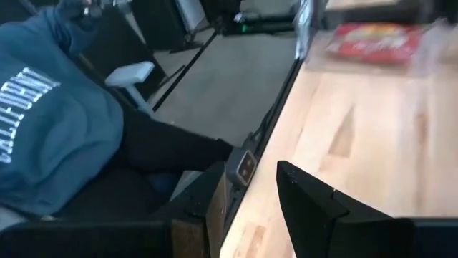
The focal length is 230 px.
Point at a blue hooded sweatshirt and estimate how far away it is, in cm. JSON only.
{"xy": [61, 114], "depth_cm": 60.9}
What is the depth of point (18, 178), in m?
0.540
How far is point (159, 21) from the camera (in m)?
2.404
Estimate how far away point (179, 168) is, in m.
0.775
